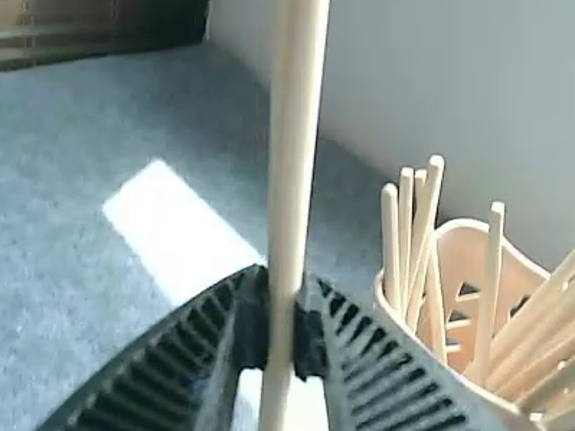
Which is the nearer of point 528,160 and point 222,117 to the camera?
point 528,160

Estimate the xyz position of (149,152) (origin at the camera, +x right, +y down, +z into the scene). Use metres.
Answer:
(-0.123, -0.057, 0.585)

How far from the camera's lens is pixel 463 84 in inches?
20.24

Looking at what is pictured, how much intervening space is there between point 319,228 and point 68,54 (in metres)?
0.36

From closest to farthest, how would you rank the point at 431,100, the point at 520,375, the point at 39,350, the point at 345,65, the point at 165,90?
the point at 520,375 → the point at 39,350 → the point at 431,100 → the point at 345,65 → the point at 165,90

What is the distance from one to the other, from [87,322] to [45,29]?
14.99 inches

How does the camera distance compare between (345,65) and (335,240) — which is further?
(345,65)

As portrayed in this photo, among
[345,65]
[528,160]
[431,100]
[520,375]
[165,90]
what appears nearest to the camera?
[520,375]

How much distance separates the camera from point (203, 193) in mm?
547

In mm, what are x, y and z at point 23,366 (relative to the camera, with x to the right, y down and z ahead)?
(-148, 85, 385)

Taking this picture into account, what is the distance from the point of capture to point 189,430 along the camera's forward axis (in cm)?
8.9

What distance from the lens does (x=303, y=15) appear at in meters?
0.11

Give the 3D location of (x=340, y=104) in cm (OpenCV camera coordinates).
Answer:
(5.2, -10.9, 63.1)

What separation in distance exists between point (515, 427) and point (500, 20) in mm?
355

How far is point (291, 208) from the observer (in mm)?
118

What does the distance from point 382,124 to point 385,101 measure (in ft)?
0.08

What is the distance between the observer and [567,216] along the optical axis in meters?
0.48

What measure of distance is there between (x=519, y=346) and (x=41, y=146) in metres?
0.45

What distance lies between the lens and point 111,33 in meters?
0.71

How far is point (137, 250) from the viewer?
47.9cm

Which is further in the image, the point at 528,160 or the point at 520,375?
the point at 528,160

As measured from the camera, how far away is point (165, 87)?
69.0cm
